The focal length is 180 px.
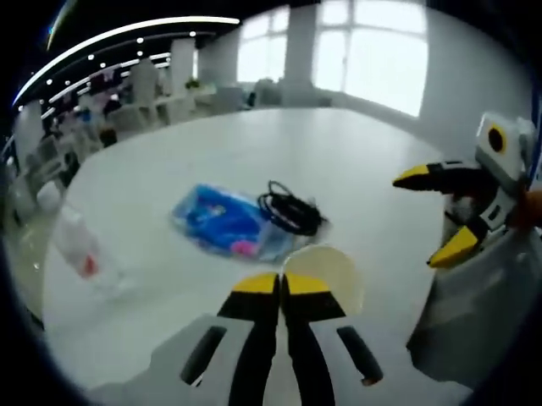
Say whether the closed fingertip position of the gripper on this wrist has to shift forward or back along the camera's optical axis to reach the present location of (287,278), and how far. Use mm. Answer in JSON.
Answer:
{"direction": "back", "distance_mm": 21}

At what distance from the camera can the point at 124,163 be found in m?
0.45

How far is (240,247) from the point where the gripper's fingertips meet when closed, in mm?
123

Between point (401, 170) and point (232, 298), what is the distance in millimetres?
686

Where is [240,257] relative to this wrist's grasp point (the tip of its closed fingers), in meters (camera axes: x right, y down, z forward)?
(-0.050, 0.033, 0.119)

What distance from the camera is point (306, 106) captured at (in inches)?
59.55

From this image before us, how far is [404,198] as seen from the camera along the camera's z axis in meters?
0.40

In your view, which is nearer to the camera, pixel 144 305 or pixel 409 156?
pixel 144 305

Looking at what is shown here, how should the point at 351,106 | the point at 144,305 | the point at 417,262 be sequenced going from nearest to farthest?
the point at 144,305 → the point at 417,262 → the point at 351,106

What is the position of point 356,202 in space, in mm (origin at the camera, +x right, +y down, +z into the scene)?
(172, 8, 371)

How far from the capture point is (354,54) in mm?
1728

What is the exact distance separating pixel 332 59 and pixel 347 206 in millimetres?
2780

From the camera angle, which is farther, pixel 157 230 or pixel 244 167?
pixel 244 167

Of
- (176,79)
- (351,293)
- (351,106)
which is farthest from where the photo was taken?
(176,79)

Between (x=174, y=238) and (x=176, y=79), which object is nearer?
(x=174, y=238)

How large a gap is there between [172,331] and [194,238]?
149mm

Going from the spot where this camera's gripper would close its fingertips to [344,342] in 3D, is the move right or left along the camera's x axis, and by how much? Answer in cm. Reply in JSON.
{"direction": "right", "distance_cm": 2.6}

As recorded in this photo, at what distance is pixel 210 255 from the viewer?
239 millimetres

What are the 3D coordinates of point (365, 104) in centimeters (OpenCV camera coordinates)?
(119.1, -128.9, 199.6)

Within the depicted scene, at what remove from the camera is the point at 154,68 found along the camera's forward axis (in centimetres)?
149.0

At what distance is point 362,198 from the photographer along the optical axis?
38.3 cm

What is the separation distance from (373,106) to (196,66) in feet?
20.09

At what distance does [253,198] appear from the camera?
1.138ft

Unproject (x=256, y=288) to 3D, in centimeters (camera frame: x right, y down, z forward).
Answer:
(-1.2, 4.9, 8.8)

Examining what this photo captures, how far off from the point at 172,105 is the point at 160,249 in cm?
296.8

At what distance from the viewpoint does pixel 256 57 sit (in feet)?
10.16

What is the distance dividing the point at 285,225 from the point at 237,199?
8.4 centimetres
